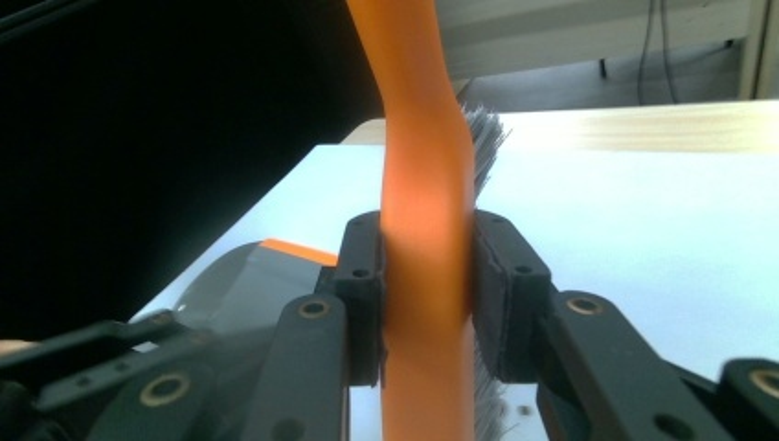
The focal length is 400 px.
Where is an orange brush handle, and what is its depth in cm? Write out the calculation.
Location: (429, 162)
Endpoints: (381, 222), (471, 215)
Size in the image = √((471 - 381)² + (222 - 215)²) = 90 px
True size ≈ 2.0 cm
Depth = focal length · true size / size in the image = 400 · 2.0 / 90 = 8.9 cm
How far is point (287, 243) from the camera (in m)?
0.413
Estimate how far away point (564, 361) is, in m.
0.061
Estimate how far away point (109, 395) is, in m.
0.118
